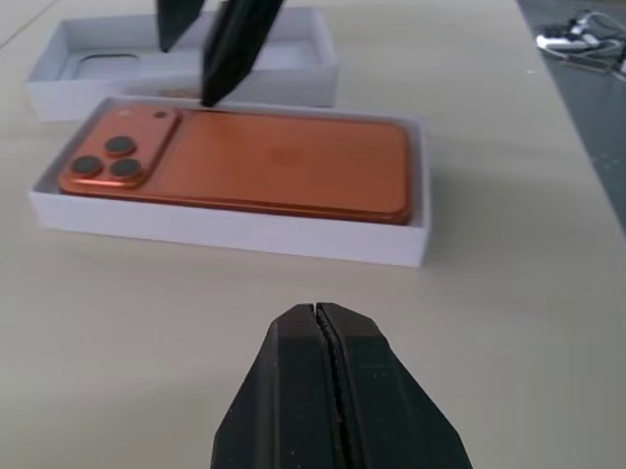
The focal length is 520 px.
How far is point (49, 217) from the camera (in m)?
0.23
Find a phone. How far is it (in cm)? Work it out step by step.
Location: (294, 165)
Edges: (79, 145), (411, 175)
Size in pixels = sqrt((411 - 79)**2 + (175 - 145)**2) = 333 px
Real size ~ 15.4 cm
Depth = focal length * real size / size in pixels = 520 * 15.4 / 333 = 24.0 cm
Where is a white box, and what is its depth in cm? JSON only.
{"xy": [93, 60], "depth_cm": 34.2}
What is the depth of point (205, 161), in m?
0.24
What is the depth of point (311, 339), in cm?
7.7
